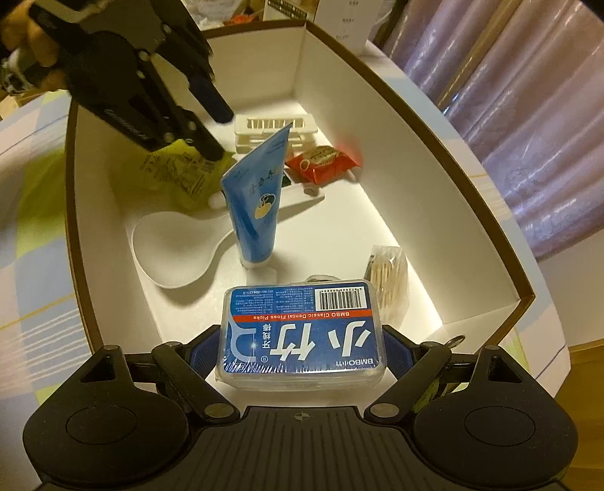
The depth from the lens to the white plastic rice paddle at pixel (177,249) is 223 millimetres.
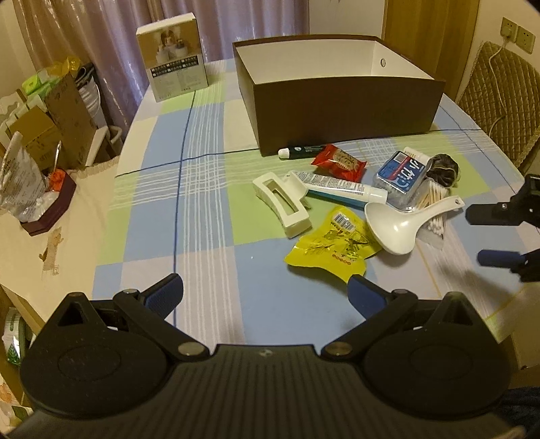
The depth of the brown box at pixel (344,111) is 336 millimetres.
